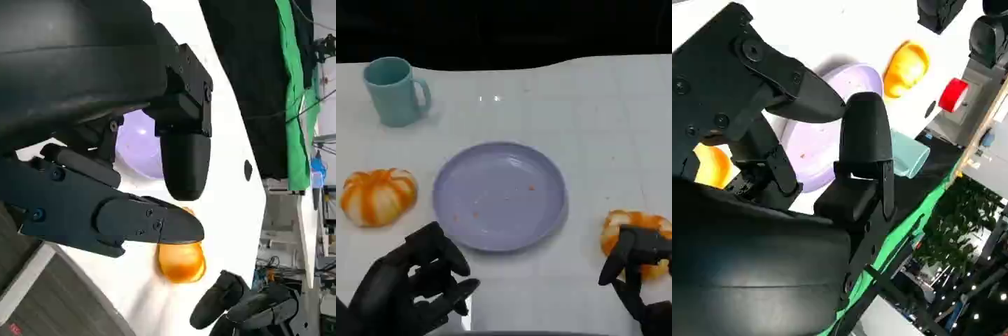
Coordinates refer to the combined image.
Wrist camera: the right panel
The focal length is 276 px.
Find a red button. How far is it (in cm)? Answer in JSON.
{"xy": [954, 94], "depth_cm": 76.7}
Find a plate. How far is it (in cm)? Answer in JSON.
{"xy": [863, 78], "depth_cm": 36.9}
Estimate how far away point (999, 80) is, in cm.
189.1
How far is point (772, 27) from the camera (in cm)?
22.4
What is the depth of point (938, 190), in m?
1.223
